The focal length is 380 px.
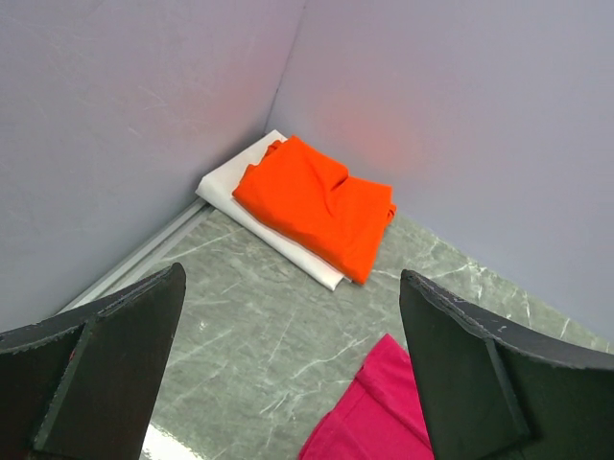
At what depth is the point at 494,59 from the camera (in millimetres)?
526

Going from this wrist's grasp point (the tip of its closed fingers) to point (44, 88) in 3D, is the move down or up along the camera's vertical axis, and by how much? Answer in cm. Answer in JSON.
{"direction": "up", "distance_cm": 12.3}

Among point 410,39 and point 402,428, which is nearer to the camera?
point 402,428

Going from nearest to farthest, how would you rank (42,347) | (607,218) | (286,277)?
(42,347), (286,277), (607,218)

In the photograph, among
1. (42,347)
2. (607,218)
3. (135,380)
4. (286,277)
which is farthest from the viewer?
(607,218)

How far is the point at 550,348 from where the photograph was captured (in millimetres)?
74

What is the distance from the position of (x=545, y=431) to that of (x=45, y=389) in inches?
3.56

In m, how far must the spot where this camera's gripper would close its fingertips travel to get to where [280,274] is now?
0.393

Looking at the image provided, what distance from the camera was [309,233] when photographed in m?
0.544

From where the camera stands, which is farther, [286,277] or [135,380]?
[286,277]

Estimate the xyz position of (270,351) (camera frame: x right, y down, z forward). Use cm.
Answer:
(-4.4, 14.6, 46.0)

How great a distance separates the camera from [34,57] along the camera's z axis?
0.826 feet

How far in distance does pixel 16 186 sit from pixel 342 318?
397 mm

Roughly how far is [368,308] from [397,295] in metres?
0.063

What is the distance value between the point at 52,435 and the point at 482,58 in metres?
0.620

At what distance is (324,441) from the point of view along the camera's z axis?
1.338 ft

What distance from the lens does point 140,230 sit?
0.509 metres

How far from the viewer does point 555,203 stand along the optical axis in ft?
1.958

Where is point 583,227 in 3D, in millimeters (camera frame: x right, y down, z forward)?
(449, -8, 599)

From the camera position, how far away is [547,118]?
53.8cm

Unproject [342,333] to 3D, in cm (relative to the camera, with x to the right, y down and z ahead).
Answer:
(4.9, 13.7, 51.0)

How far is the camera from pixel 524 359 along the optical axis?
0.212ft

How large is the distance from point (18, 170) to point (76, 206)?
3.25 inches

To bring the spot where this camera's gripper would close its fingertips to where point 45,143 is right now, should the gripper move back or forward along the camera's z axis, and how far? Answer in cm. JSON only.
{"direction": "forward", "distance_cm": 14.7}

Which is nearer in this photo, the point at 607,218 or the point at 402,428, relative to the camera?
the point at 402,428

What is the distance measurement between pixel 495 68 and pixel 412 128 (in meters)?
0.148

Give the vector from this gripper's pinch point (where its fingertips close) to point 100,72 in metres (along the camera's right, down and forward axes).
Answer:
(-0.164, -0.150, 0.157)
